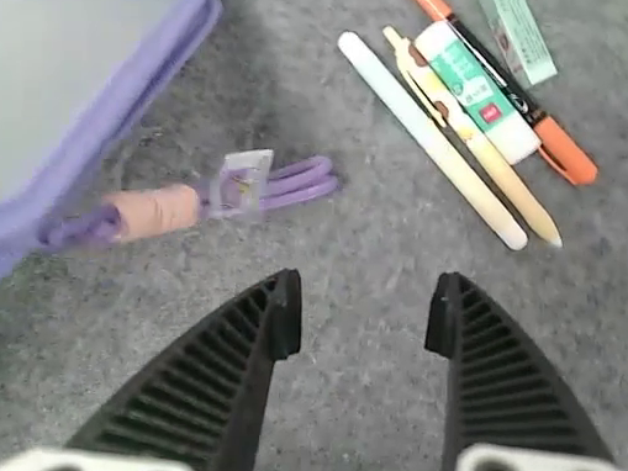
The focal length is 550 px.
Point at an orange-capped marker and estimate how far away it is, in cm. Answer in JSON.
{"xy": [566, 162], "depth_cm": 28.6}
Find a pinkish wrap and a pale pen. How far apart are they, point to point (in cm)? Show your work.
Pinkish wrap: at (147, 208), depth: about 24.1 cm
Pale pen: at (431, 143), depth: about 28.7 cm
Gap across the image: about 13.4 cm
Depth gap = 28.7 - 24.1 = 4.6 cm
Distance = sqrt(gap across the image^2 + depth gap^2) = sqrt(13.4^2 + 4.6^2) = 14.2 cm
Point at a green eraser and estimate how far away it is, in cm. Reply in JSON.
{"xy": [517, 26], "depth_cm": 28.8}
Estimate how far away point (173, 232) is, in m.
0.278
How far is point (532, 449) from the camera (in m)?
0.080
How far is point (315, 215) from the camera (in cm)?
28.5
